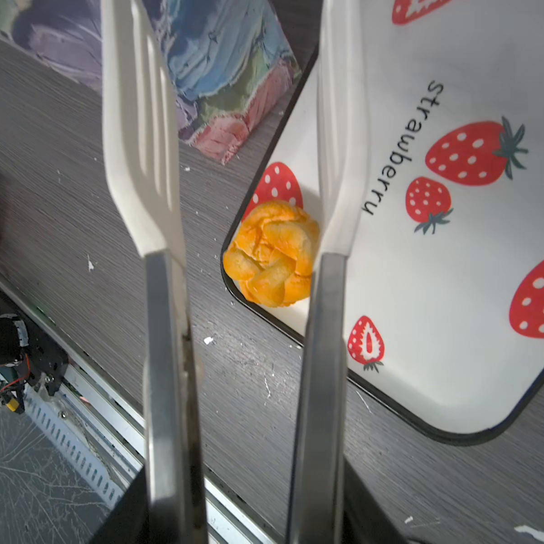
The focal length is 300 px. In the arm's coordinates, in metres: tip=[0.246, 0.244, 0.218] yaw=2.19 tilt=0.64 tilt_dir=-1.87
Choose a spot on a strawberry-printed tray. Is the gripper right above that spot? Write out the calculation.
Strawberry-printed tray: at (537, 104)
Where the gripper would land: (335, 338)
Error right in the picture ≈ 0.145 m
Error up in the picture ≈ 0.168 m
Picture right, in the arm's axes = (cos(yaw), sin(yaw)) = (cos(2.19), sin(2.19)) = (-0.580, 0.814)
Picture up, in the arm's axes = (-sin(yaw), cos(yaw)) = (-0.814, -0.580)
Move = error right · picture right + error up · picture up = 0.145 · (-0.580, 0.814) + 0.168 · (-0.814, -0.580) = (-0.221, 0.021) m
Goal = tip + move = (0.246, 0.244) + (-0.221, 0.021) = (0.025, 0.265) m
Length of the move = √((-0.221)² + 0.021²) = 0.222 m
Lined up (within 0.02 m)? 0.222 ≥ 0.02, so no
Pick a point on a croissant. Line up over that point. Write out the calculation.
Croissant: at (268, 259)
Where the gripper would land: (335, 338)
Error right in the picture ≈ -0.049 m
Error up in the picture ≈ 0.068 m
Picture right, in the arm's axes = (cos(yaw), sin(yaw)) = (cos(2.19), sin(2.19)) = (-0.580, 0.814)
Picture up, in the arm's axes = (-sin(yaw), cos(yaw)) = (-0.814, -0.580)
Move = error right · picture right + error up · picture up = -0.049 · (-0.580, 0.814) + 0.068 · (-0.814, -0.580) = (-0.027, -0.079) m
Goal = tip + move = (0.246, 0.244) + (-0.027, -0.079) = (0.219, 0.165) m
Length of the move = √((-0.027)² + (-0.079)²) = 0.083 m
Already lined up (within 0.02 m)? 0.083 ≥ 0.02, so no
